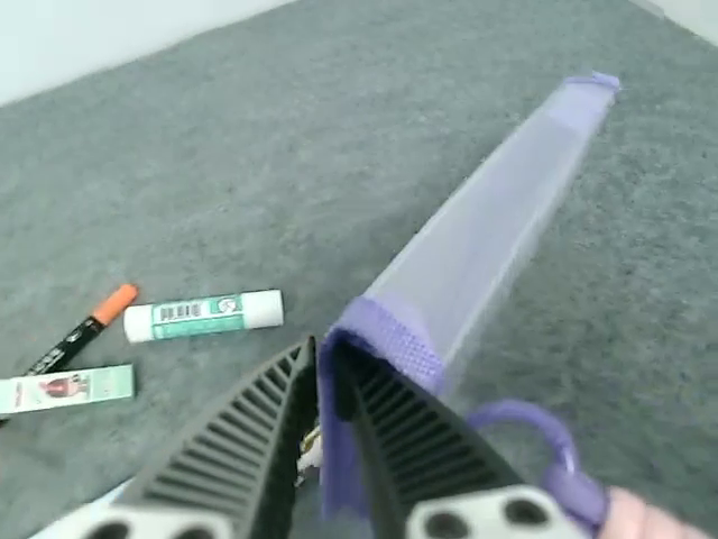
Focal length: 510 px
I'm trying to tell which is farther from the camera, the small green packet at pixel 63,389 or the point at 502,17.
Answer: the point at 502,17
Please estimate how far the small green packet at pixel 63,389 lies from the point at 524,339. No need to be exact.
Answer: 22 centimetres
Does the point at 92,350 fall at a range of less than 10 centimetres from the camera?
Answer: no
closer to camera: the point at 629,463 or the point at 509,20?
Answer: the point at 629,463
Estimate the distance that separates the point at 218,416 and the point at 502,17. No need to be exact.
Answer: 36 centimetres
